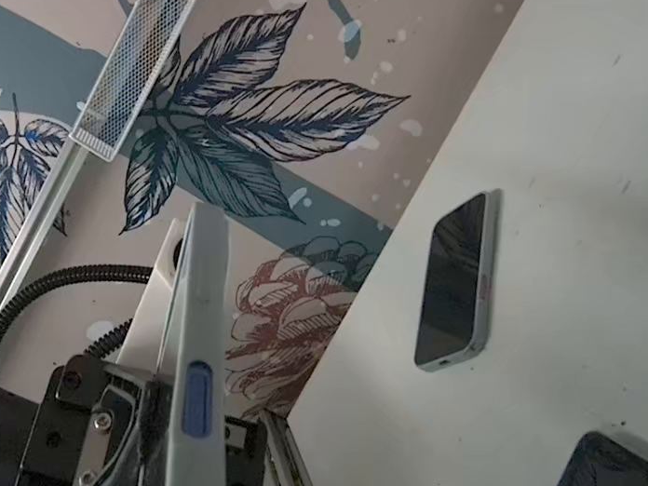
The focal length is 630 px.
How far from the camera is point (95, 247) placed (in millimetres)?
736

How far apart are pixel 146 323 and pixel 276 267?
521 mm

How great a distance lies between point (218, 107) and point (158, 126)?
0.075 meters

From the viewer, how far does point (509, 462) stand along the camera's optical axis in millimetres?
448

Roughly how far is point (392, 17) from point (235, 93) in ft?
0.669

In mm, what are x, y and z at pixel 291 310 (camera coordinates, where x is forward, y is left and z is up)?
(812, 47, -79)

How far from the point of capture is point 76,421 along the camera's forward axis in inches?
10.05

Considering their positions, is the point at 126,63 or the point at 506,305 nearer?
the point at 506,305

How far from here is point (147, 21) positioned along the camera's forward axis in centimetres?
64.7

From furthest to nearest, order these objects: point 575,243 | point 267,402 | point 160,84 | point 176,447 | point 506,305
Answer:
point 267,402 → point 160,84 → point 506,305 → point 575,243 → point 176,447

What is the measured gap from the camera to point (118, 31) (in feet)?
2.265

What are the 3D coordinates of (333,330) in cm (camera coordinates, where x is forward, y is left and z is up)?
(83.1, -0.5, -10.2)

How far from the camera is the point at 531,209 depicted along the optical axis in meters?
0.549

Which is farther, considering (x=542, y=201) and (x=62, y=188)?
(x=62, y=188)

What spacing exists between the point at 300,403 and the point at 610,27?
46.4 centimetres

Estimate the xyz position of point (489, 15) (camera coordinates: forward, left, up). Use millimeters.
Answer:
(794, -188, 256)

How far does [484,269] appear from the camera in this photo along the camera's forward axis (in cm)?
55.0

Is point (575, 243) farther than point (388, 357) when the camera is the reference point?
No

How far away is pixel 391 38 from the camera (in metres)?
0.772

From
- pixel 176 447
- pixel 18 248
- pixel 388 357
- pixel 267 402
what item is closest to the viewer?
pixel 176 447

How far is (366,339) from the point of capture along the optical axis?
68.4 centimetres

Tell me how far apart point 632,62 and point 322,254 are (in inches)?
15.38

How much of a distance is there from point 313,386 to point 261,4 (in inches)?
16.50
